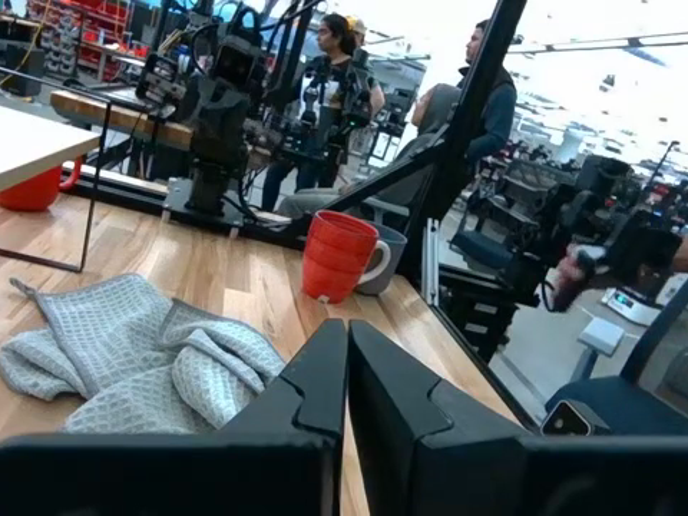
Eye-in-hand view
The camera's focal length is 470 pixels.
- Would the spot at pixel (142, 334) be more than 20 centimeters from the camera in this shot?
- yes
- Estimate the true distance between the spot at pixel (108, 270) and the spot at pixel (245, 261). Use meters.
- about 0.194 meters
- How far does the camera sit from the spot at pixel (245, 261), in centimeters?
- about 64.3 centimeters
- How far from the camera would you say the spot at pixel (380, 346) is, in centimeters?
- about 9.0 centimeters
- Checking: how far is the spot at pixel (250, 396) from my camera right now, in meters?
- about 0.338 meters
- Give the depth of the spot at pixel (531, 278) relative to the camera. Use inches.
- about 35.5 inches
